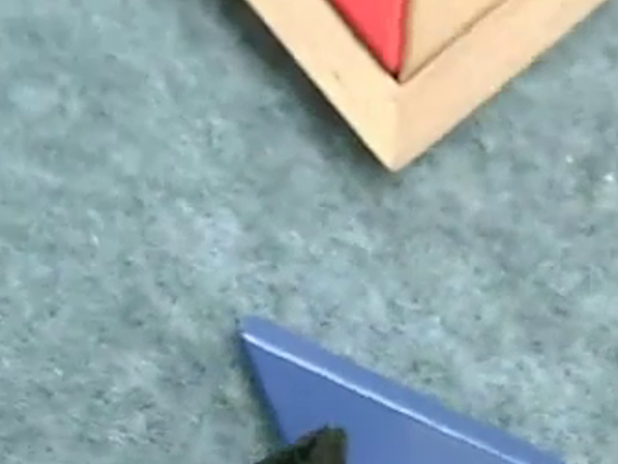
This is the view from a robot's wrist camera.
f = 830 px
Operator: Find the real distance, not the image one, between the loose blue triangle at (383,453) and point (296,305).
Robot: 3.0 cm.
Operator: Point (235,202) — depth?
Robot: 14.3 cm.
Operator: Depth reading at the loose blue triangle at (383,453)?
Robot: 14.4 cm.
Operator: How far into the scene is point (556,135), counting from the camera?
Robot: 13.5 cm.
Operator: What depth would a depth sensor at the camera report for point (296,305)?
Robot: 14.7 cm.
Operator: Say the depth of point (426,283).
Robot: 14.4 cm.
